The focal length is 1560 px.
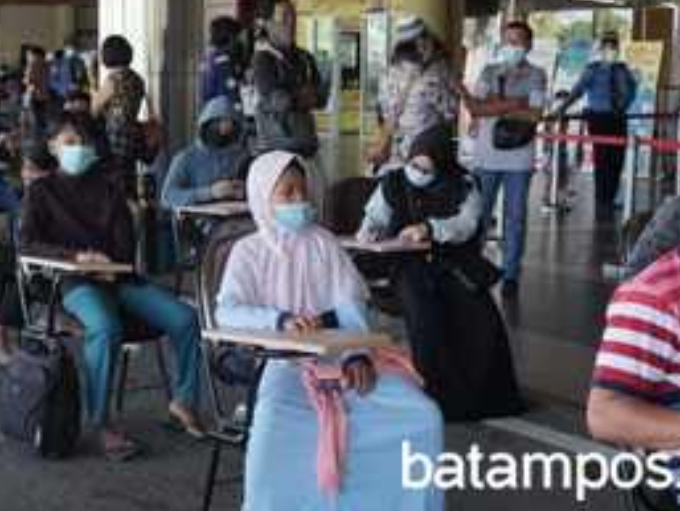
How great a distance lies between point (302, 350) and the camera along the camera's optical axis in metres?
5.23

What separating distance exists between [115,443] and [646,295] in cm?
360

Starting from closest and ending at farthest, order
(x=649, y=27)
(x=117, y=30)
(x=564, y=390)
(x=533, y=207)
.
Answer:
(x=564, y=390) < (x=117, y=30) < (x=533, y=207) < (x=649, y=27)

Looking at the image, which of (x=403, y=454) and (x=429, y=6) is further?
(x=429, y=6)

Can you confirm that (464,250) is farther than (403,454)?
Yes

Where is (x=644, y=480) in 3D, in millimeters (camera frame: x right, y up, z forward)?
(757, -563, 3985)

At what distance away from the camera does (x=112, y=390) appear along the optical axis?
24.5 feet

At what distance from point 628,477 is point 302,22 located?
29.4 meters

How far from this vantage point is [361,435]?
5267 millimetres

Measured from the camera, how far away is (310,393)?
531cm

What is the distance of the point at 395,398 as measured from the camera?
5413mm

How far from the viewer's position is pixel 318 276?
18.9 ft

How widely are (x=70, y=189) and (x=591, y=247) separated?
754 cm

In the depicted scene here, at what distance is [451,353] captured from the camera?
25.0 ft

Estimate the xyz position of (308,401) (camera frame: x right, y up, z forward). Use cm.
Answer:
(-11, -49, 529)

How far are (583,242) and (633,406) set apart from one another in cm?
1093

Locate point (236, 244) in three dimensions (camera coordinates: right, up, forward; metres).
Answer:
(-0.38, 0.04, 5.82)

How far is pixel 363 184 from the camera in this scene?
868 cm

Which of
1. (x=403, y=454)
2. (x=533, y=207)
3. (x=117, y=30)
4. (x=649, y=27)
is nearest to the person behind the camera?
(x=403, y=454)

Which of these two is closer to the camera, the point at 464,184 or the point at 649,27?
the point at 464,184

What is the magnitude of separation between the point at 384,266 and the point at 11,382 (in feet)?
7.50

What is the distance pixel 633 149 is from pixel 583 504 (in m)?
10.1

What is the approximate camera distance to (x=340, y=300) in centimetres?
576
